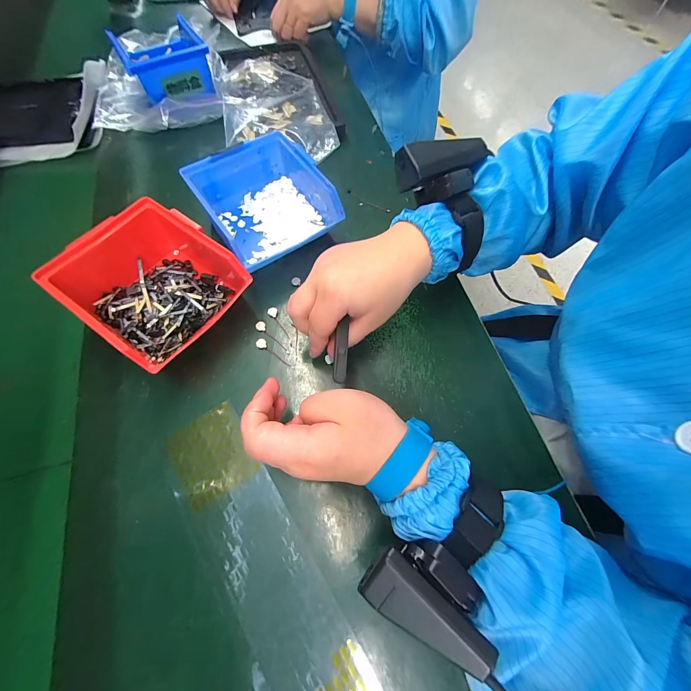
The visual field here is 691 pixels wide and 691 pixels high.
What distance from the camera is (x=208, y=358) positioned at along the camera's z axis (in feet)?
0.985

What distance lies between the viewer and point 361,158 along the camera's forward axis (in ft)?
1.373

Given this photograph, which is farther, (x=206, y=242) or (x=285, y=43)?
(x=285, y=43)

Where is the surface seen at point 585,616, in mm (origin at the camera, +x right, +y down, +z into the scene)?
(123, 139, 158)

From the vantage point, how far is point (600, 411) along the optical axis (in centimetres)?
21.9

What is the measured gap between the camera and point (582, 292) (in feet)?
0.811

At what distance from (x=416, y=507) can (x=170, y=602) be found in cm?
22.1

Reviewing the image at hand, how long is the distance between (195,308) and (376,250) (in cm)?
18.6

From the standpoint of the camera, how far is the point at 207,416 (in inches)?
10.87

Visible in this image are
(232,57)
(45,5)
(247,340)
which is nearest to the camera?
(247,340)

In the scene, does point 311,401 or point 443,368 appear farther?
point 443,368

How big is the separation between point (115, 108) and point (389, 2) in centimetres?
45.2

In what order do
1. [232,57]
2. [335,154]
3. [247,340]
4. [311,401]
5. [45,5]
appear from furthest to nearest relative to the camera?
1. [45,5]
2. [232,57]
3. [335,154]
4. [247,340]
5. [311,401]

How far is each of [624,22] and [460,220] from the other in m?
2.599

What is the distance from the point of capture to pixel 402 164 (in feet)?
0.804

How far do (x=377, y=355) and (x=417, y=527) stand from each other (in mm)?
152

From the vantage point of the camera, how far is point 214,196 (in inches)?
14.10

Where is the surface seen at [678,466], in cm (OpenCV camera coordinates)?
(18.2, 6.6, 16.9)

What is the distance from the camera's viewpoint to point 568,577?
0.563 ft

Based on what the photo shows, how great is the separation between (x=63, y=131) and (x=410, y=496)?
0.647 meters

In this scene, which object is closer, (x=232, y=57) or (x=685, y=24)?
(x=232, y=57)

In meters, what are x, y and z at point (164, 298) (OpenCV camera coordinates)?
(-0.181, -0.047, 0.309)

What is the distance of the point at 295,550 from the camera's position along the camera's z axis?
0.319m
